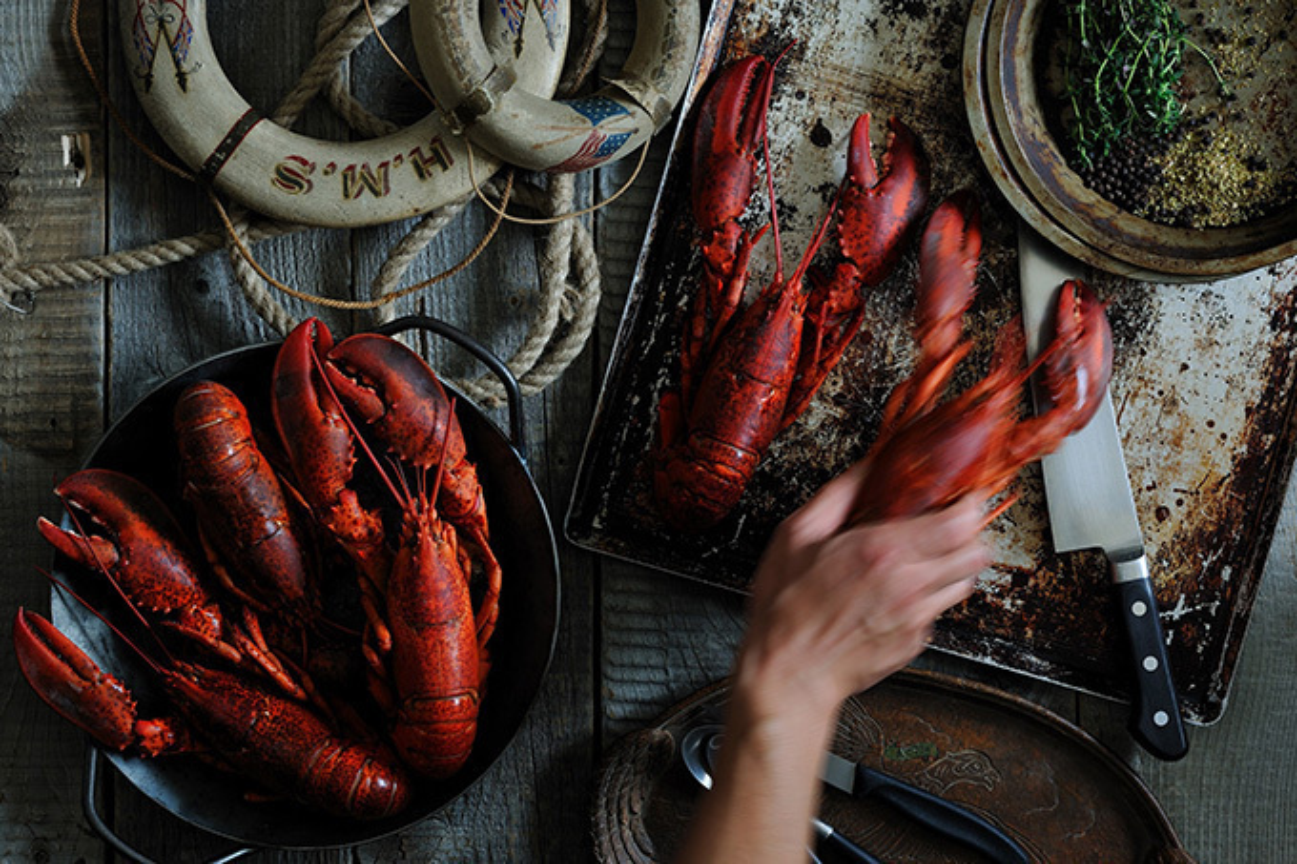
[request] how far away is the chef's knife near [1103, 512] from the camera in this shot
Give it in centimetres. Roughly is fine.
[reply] 88 cm
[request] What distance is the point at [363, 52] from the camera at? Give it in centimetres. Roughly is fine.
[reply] 91 cm
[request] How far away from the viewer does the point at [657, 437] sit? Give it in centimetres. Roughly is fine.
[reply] 91 cm
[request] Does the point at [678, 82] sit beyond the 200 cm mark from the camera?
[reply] no
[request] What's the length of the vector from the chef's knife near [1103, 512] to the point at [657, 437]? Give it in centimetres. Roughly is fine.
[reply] 26 cm
